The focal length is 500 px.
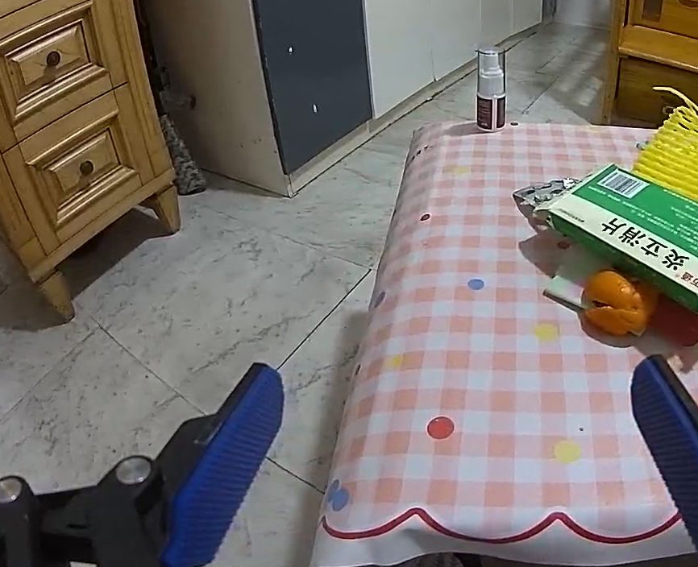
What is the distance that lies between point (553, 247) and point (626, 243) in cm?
8.3

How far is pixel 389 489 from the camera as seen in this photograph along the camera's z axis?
0.824 ft

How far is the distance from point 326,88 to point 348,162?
0.783 ft

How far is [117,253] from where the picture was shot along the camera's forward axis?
1.238 metres

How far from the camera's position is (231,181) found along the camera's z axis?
1.415 meters

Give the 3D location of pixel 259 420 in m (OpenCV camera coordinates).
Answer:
(-0.021, 0.030, 0.107)

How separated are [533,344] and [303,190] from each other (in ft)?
3.552

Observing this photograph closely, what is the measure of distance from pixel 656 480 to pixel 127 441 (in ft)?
2.750

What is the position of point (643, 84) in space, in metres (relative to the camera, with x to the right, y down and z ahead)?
(0.920, -0.638, 1.284)

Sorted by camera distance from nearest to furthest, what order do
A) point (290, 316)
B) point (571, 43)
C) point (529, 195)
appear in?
point (529, 195) → point (290, 316) → point (571, 43)

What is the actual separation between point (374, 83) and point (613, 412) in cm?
132.8

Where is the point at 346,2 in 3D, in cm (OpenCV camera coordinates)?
(-3.5, -73.0, 115.9)

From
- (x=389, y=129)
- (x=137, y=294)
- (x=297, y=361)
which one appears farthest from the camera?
(x=389, y=129)

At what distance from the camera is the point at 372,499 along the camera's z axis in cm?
25.2

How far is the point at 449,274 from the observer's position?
1.200 ft

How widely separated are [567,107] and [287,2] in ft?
3.501

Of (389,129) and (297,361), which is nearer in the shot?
(297,361)

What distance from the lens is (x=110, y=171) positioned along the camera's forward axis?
3.387 ft

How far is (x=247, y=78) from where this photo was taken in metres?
1.107

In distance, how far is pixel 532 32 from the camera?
2216 mm

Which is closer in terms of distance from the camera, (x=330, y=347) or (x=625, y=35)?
(x=330, y=347)

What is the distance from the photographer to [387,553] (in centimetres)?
23.4
